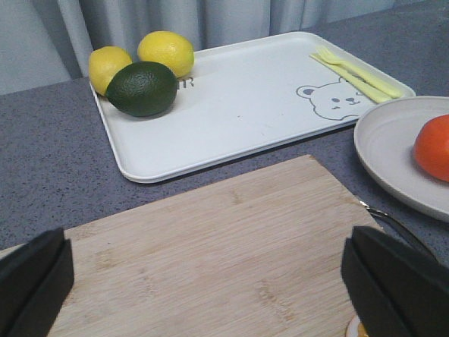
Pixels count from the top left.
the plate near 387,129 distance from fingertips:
383 millimeters
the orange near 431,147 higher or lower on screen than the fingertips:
Higher
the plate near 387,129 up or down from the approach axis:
Down
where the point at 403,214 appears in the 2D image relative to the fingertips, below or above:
Above
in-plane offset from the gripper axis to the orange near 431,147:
Right 213 millimeters, down 35 millimeters
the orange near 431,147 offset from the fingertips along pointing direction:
236 millimeters
